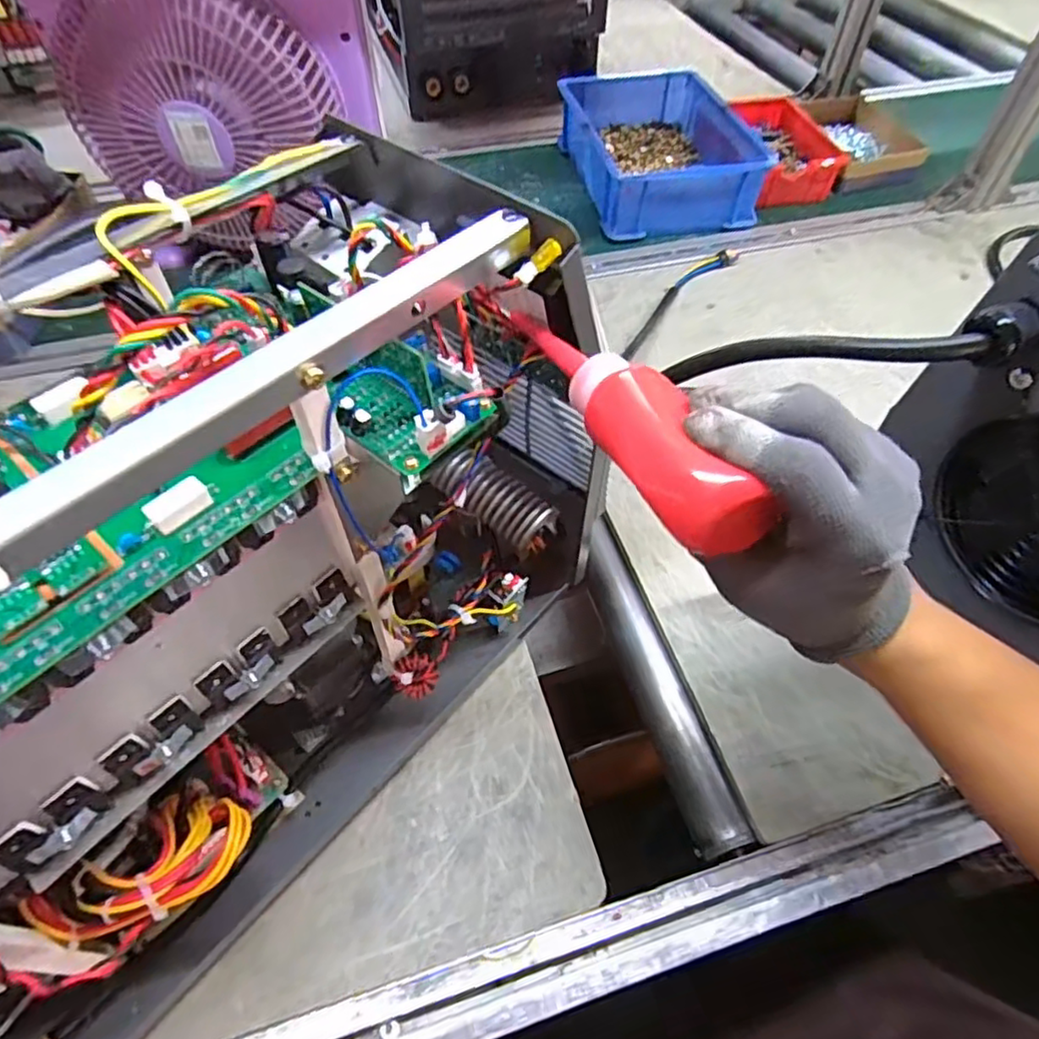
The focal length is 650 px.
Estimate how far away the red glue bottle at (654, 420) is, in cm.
27.5
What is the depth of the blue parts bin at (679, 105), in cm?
86.7
